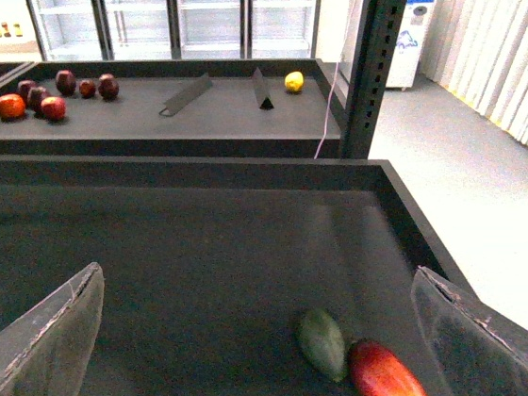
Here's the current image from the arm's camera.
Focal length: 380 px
Query: From where the fingers are now, what move reaches the green oval fruit at 321,341? Give all three directions. In mm, please.
Result: Right: 114 millimetres, down: 336 millimetres and forward: 247 millimetres.
